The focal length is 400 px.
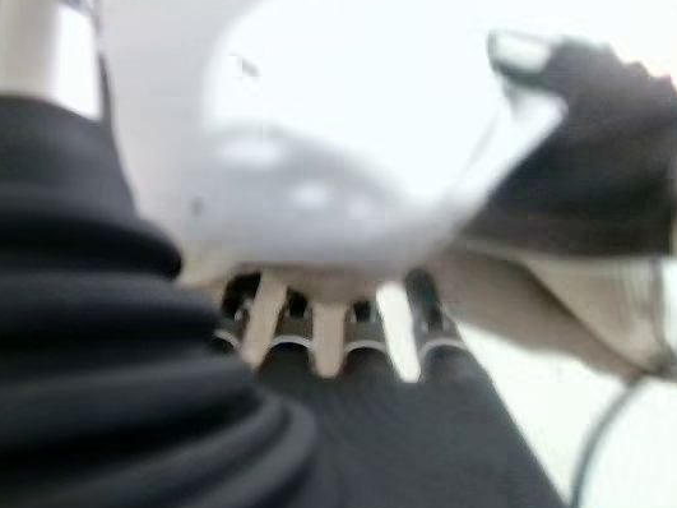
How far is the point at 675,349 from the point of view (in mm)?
337

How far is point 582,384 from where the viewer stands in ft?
1.122

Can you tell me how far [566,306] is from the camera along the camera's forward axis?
358mm

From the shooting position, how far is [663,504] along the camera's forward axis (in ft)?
1.072

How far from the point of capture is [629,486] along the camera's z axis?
1.067ft
